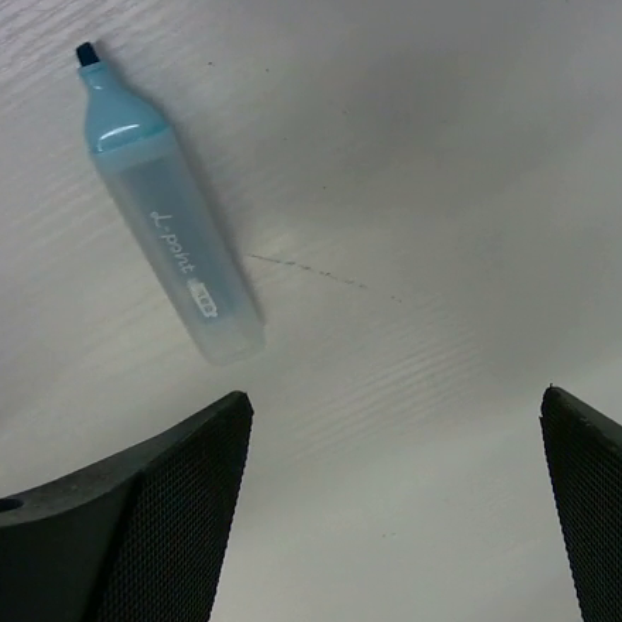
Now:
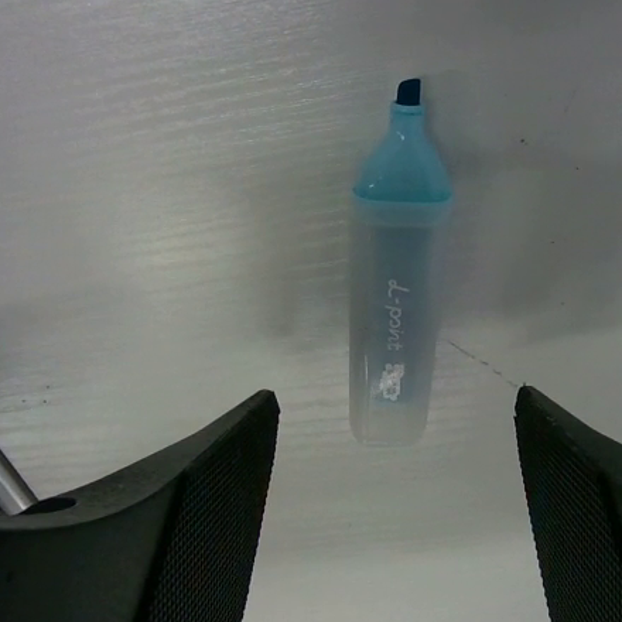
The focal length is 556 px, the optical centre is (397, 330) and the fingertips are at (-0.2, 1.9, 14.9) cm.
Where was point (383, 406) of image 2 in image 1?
[212, 325]
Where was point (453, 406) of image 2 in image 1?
[287, 309]
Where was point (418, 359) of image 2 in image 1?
[217, 273]
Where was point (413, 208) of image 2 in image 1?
[139, 145]
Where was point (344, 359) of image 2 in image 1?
[166, 299]
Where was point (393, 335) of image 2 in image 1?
[182, 259]
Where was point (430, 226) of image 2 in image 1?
[161, 156]
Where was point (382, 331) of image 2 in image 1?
[169, 259]
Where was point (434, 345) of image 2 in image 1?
[238, 261]
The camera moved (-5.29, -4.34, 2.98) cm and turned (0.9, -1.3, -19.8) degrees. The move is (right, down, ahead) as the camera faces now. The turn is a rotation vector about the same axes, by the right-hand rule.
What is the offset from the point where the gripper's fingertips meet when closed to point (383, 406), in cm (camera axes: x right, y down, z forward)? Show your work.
Same point in image 1: (212, 325)
Lens distortion: small
Without the rotation = (212, 325) rotated by (-0.9, 1.3, 19.8) degrees = (237, 274)
Shift in x = 237 - 383 = -146 px
Pixels from centre = 237 - 397 = -160 px
Depth = (focal length · move right - pixels from centre · move ahead) / shift = (556 · (-5.29) - (-160) · 2.98) / (-146) = (-2941.24 - (-476.8)) / (-146) = -2464.44 / (-146) = 16.9 cm
Right of the camera = (x - centre x) · depth / focal length = (383 - 397) · 16.9 / 556 = -0.4 cm
Down from the camera = (y - centre y) · depth / focal length = (406 - 330) · 16.9 / 556 = 2.3 cm
From the fingertips = (right, down, depth) - fingertips = (-0.4, 2.3, 16.9) - (-0.2, 1.9, 14.9) = (-0.2, 0.4, 2.0) cm
Would closing now pinch that exact spot? maybe
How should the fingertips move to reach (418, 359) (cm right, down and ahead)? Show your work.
Same point in image 1: (217, 273)
Lens distortion: small
Without the rotation = (217, 273) rotated by (-0.9, 1.3, 19.8) degrees = (259, 227)
Shift in x = 259 - 418 = -159 px
Pixels from centre = 259 - 397 = -138 px
Depth = (focal length · move right - pixels from centre · move ahead) / shift = (556 · (-5.29) - (-138) · 2.98) / (-159) = (-2941.24 - (-411.24)) / (-159) = -2530 / (-159) = 15.9 cm
Right of the camera = (x - centre x) · depth / focal length = (418 - 397) · 15.9 / 556 = 0.6 cm
Down from the camera = (y - centre y) · depth / focal length = (359 - 330) · 15.9 / 556 = 0.8 cm
From the fingertips = (right, down, depth) - fingertips = (0.6, 0.8, 15.9) - (-0.2, 1.9, 14.9) = (0.8, -1.1, 1.0) cm
Would closing now pinch that exact spot? maybe
